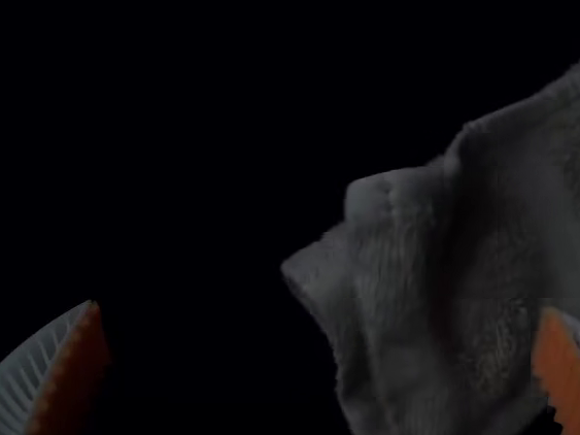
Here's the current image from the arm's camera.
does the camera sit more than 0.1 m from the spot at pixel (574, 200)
yep

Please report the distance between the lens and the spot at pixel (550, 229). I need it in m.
The spot at pixel (550, 229) sits about 0.200 m away.

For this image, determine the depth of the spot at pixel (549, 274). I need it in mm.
Depth: 196 mm.

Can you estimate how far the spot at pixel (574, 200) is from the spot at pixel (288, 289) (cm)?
About 12.0 cm apart.

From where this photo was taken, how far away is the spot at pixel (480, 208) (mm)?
Estimated at 198 mm.

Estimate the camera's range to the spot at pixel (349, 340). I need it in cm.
Roughly 18.1 cm from the viewpoint.

